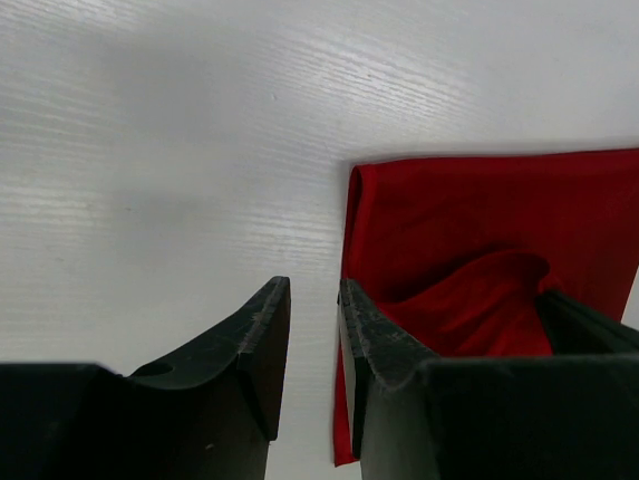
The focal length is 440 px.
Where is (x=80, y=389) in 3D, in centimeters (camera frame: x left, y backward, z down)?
(1.9, -3.6, 1.2)

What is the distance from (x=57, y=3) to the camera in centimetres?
16.7

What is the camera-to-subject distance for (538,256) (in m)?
0.286

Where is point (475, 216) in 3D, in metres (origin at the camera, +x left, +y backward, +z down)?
(-0.097, -0.267, -0.015)

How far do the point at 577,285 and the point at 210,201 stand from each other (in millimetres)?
281

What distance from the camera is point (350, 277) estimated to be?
0.841ft

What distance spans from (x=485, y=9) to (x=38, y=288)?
0.858ft

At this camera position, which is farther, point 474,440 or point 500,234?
point 500,234

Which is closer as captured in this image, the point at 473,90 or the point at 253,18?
the point at 253,18

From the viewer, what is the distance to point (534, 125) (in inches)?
10.32

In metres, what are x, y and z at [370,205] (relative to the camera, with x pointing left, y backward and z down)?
(-0.028, -0.238, -0.019)

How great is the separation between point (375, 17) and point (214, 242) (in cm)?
13.6

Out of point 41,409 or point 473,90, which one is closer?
point 41,409

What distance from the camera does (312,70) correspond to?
207 mm

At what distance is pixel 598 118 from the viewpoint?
0.909 feet

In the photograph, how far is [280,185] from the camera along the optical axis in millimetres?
224

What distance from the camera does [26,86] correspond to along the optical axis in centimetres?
17.4

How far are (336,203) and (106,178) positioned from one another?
0.113 metres

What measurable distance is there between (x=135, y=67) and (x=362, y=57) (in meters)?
0.104

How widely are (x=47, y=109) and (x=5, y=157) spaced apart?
27 millimetres

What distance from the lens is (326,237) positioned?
0.244 meters

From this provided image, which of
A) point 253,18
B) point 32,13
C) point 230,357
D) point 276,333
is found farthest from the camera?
point 253,18

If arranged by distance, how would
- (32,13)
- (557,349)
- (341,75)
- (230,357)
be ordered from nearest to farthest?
(230,357) → (32,13) → (341,75) → (557,349)
